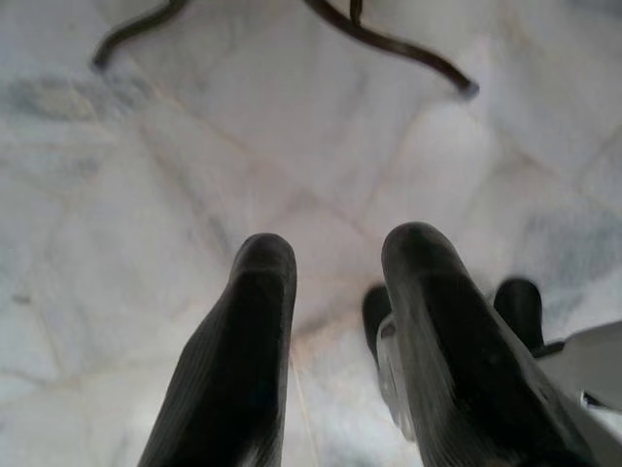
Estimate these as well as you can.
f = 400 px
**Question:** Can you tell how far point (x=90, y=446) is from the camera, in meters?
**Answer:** 0.654

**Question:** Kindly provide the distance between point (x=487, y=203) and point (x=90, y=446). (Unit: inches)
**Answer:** 30.2

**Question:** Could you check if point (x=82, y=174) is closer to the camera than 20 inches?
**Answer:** no

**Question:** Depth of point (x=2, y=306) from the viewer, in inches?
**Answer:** 26.4

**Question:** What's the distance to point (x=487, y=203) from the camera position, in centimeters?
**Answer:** 63.6

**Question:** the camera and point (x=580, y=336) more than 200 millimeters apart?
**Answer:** yes

